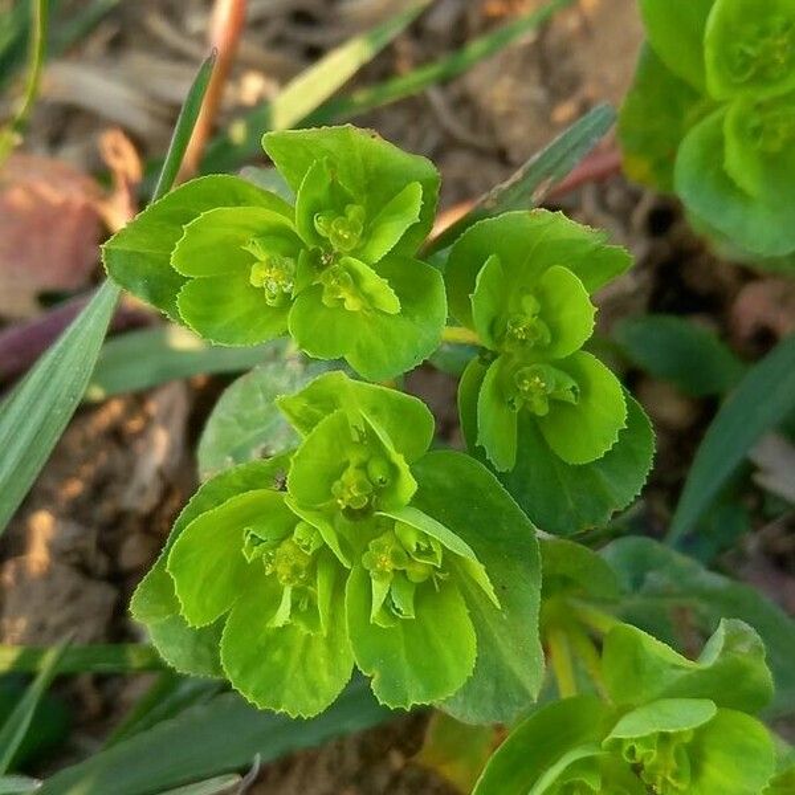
<question>Estimate the distance between the camera and the clump of leaves at (357, 566).</question>
<answer>14.3 cm</answer>
<question>Find the distance between the euphorbia plant at (375, 467) and the camera.</question>
<answer>14.2 cm</answer>
<question>How far does the camera sit from the plant stem at (561, 661)?</question>
<answer>16.2 cm</answer>
<question>Let me know whether the narrow green leaf at (211, 746) is farther from the camera than 30 cm. Return a boolean.</question>
<answer>false</answer>
